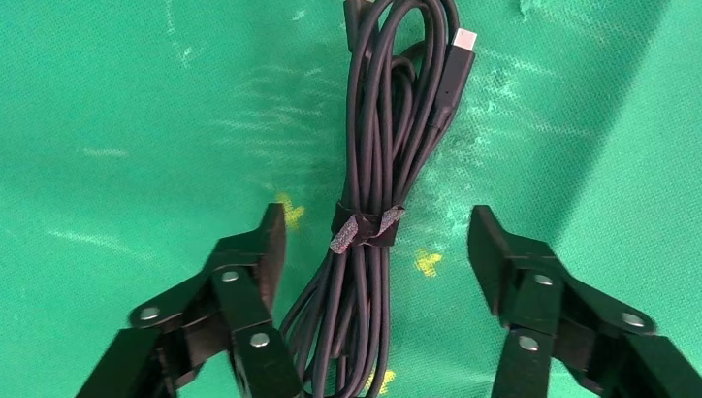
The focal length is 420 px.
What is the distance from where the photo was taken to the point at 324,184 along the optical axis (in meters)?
0.19

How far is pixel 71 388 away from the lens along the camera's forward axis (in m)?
0.22

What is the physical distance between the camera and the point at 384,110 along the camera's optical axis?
0.15 metres

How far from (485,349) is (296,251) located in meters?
0.10

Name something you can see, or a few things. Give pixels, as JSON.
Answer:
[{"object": "tied data cable", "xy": [383, 160]}]

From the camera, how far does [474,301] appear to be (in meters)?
0.20

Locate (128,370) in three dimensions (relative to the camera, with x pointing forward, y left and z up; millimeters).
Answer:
(86, 46, -35)

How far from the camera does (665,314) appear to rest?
19.7 centimetres

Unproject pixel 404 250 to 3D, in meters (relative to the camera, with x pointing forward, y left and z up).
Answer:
(0.198, -0.025, -0.024)

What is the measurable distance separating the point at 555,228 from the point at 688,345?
9.0 centimetres

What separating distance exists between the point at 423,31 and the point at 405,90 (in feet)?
0.10

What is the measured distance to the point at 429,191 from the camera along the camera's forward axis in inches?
7.54

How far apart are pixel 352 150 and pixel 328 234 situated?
0.06 metres

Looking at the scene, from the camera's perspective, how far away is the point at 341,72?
0.604ft

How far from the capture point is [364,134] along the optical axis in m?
0.15
